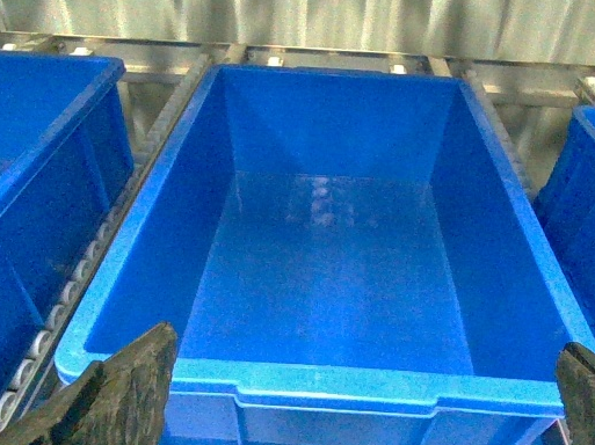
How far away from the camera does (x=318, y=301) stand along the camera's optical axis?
55.4 centimetres

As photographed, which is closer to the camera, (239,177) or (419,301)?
(419,301)

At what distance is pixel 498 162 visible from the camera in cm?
48.3

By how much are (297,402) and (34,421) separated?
8.64 inches

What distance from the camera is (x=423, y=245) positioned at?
63.4 centimetres

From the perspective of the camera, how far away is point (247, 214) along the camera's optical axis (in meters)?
0.691

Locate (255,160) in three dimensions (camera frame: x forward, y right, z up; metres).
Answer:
(0.757, -0.066, 0.099)

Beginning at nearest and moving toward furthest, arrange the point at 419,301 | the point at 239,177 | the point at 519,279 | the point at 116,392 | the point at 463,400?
the point at 116,392, the point at 463,400, the point at 519,279, the point at 419,301, the point at 239,177

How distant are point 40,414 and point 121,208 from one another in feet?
1.859

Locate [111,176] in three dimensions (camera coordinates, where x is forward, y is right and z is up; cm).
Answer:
(62.5, -24.4, 6.0)

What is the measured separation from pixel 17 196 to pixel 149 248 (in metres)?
0.131

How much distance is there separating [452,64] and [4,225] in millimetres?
875

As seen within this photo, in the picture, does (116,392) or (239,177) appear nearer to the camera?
(116,392)

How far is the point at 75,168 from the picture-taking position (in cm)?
55.3

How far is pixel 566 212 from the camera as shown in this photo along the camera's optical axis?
56.9cm

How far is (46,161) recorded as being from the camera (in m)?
0.485

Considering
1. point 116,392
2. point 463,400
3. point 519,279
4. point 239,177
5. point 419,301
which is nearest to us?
point 116,392

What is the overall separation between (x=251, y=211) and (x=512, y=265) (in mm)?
397

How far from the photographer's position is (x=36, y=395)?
0.433m

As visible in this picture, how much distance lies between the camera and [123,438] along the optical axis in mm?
81

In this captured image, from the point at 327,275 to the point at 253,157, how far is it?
262 millimetres

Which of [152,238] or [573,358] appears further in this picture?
[152,238]

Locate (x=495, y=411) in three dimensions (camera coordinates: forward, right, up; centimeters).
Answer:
(27.6, 12.3, -11.8)
